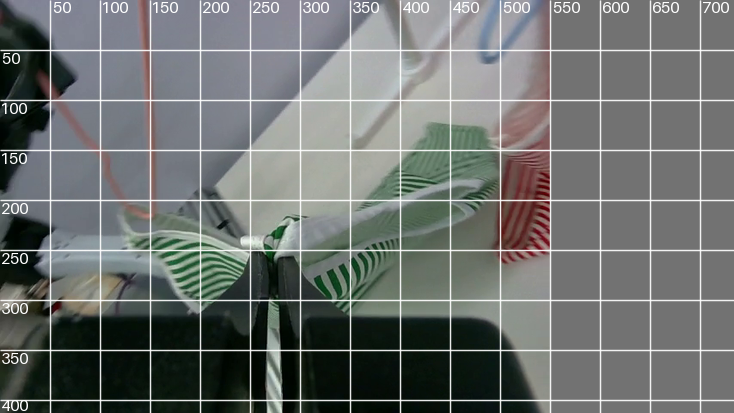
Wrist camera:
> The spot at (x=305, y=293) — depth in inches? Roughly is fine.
Approximately 4 inches.
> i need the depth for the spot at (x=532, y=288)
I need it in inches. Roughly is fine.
Approximately 14 inches.
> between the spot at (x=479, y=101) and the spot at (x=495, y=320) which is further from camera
The spot at (x=479, y=101).
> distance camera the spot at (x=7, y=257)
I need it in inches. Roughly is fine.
Approximately 19 inches.
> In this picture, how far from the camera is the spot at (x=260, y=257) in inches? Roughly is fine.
Approximately 5 inches.
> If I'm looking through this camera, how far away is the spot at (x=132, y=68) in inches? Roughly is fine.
Approximately 26 inches.
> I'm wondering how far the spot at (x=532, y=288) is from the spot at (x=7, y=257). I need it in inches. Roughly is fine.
Approximately 27 inches.
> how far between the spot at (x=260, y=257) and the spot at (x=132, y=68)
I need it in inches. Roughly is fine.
Approximately 26 inches.
